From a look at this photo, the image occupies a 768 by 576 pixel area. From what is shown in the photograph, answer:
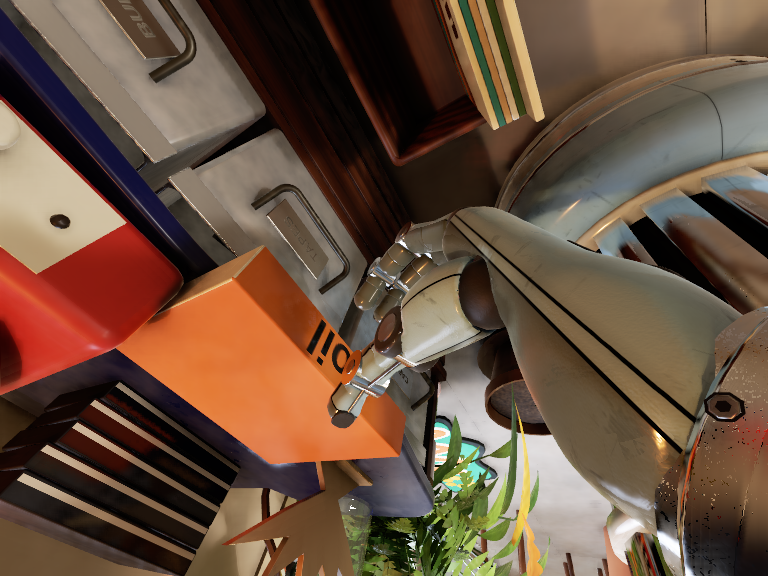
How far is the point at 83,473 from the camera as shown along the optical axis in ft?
1.028

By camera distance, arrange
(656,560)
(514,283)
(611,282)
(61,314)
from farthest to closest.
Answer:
(656,560), (61,314), (514,283), (611,282)

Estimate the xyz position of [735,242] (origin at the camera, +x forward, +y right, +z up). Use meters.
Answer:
(0.239, 0.259, 0.034)

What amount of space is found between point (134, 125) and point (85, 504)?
34.6cm

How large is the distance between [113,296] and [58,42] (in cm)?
15.6

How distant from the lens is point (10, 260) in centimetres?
14.7

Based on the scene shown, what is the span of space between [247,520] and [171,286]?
783mm

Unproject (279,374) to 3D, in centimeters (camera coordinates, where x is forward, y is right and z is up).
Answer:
(21.9, -7.1, -5.8)

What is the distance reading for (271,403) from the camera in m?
0.247

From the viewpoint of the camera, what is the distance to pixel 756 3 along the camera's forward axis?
398 millimetres

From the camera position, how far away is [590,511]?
1.291m

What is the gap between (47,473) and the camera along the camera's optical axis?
0.294 meters

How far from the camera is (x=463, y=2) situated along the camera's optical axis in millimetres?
212

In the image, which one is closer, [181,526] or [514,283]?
[514,283]

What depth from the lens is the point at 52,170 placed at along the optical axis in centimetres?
16.8

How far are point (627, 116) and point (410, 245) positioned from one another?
1.094 ft

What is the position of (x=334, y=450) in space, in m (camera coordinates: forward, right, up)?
(0.275, -0.042, -0.138)

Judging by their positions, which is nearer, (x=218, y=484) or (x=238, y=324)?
(x=238, y=324)

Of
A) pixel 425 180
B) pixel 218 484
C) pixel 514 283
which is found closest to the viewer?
pixel 514 283

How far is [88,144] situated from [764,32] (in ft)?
2.392

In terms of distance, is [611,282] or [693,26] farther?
[693,26]

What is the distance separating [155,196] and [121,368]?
231 millimetres

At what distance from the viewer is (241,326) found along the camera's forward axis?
19.5 centimetres
